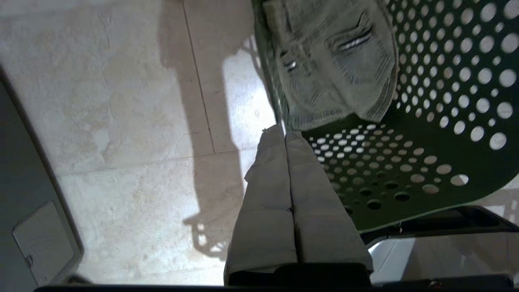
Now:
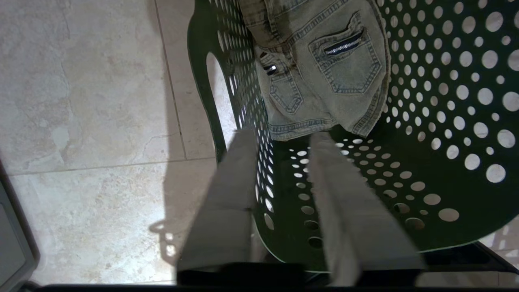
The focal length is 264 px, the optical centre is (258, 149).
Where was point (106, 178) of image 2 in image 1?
[143, 175]
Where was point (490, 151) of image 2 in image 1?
[492, 123]
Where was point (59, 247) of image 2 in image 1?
[101, 241]
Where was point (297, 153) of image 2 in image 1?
[317, 141]
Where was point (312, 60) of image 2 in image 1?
[328, 56]
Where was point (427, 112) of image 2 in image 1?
[434, 95]
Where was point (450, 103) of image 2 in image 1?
[454, 84]
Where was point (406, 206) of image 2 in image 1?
[421, 176]
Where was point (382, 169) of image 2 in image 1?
[397, 149]
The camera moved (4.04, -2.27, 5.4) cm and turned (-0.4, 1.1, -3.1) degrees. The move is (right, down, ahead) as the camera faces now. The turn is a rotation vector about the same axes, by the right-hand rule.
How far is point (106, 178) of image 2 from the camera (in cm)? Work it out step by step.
In image 1: (143, 175)
Lens distortion: small
Without the rotation = (143, 175) rotated by (0.4, -1.1, 3.1) degrees = (136, 167)
Parallax in x = 136 - 106 = 30 px
Pixels from centre = 136 - 258 = -122 px
Depth = (focal length * move right - pixels from centre * move ahead) / parallax = (264 * 4.04 - (-122) * 5.4) / 30 = (1066.56 - (-658.8)) / 30 = 1725.36 / 30 = 57.5 cm
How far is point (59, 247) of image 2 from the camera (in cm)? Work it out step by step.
In image 1: (101, 241)
Lens distortion: small
Without the rotation = (101, 241) rotated by (0.4, -1.1, 3.1) degrees = (90, 231)
Parallax in x = 90 - 59 = 31 px
Pixels from centre = 90 - 258 = -168 px
Depth = (focal length * move right - pixels from centre * move ahead) / parallax = (264 * 4.04 - (-168) * 5.4) / 31 = (1066.56 - (-907.2)) / 31 = 1973.76 / 31 = 63.7 cm
